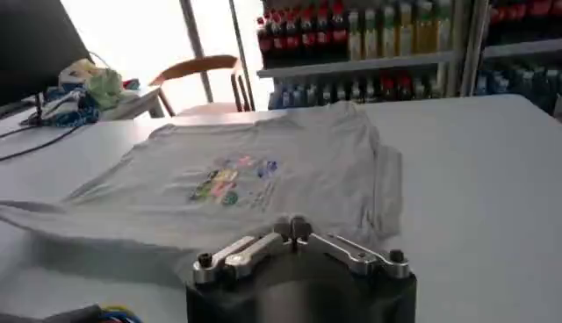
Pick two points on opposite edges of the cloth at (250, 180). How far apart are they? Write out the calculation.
Actual span ~ 59.4 cm
Endpoints: (75, 191), (399, 171)
Span in the image = sqrt((399 - 75)**2 + (191 - 171)**2) = 325 px
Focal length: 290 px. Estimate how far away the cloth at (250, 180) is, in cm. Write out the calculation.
Distance from the camera = focal length * actual span / span in the image = 290 * 59.4 / 325 = 53.0 cm
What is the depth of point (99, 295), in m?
0.341
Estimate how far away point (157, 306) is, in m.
0.317
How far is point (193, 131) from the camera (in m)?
0.736
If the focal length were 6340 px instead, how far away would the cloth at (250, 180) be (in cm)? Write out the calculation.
Distance from the camera = focal length * actual span / span in the image = 6340 * 59.4 / 325 = 1158.8 cm
